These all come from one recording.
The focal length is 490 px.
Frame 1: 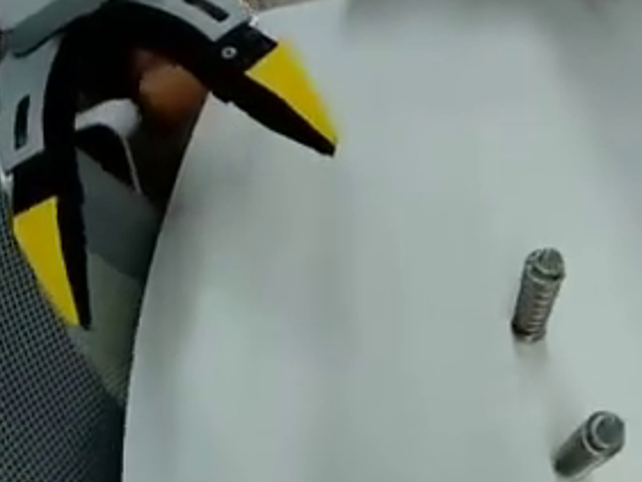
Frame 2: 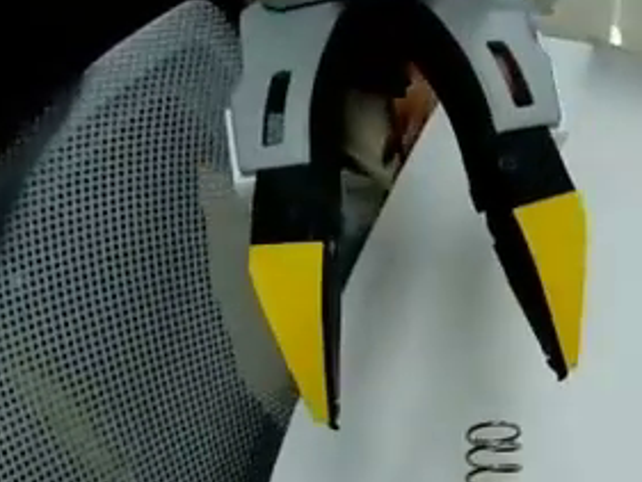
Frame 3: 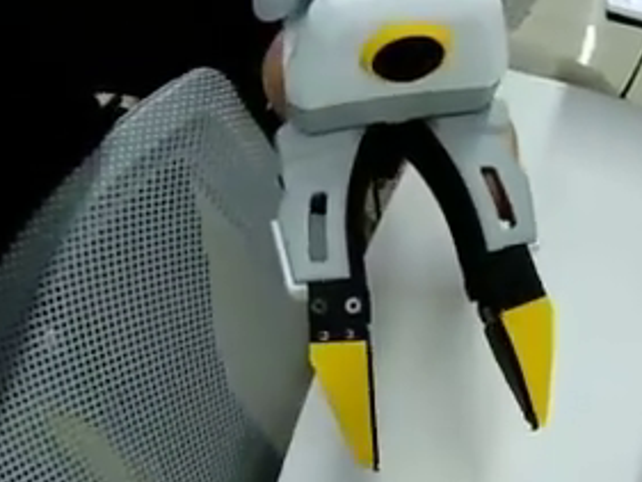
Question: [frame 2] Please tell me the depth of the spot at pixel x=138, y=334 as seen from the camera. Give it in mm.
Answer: 210 mm

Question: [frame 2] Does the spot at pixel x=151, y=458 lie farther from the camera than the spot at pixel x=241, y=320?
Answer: no

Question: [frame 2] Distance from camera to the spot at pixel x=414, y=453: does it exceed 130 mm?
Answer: yes

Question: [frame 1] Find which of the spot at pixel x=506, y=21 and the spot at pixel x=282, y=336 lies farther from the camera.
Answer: the spot at pixel x=506, y=21

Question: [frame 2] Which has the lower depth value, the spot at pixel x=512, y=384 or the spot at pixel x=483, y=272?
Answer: the spot at pixel x=512, y=384

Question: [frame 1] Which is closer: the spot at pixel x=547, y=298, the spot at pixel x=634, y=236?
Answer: the spot at pixel x=547, y=298

